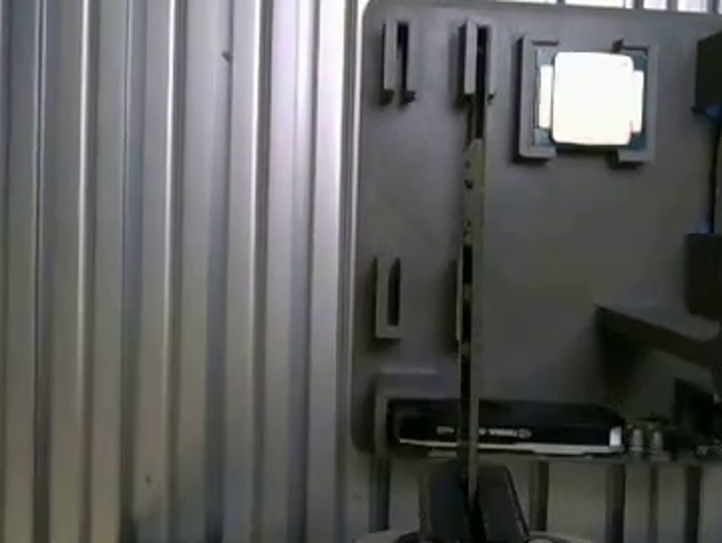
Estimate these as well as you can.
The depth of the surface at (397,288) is 368 mm.
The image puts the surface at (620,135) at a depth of 360 mm.
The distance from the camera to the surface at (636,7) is 382 mm.
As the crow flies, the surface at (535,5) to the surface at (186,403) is 252 mm.
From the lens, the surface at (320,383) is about 382 mm away.
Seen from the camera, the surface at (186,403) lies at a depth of 380 mm.
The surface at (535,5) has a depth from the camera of 371 mm.
